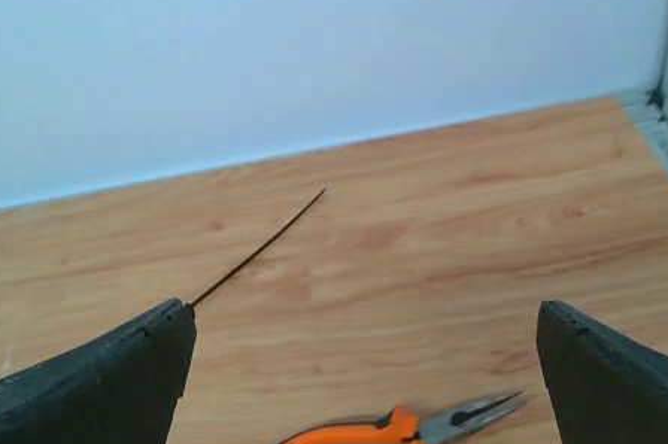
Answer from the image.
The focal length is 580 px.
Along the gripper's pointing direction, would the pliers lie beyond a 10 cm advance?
No
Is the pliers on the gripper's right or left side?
Right
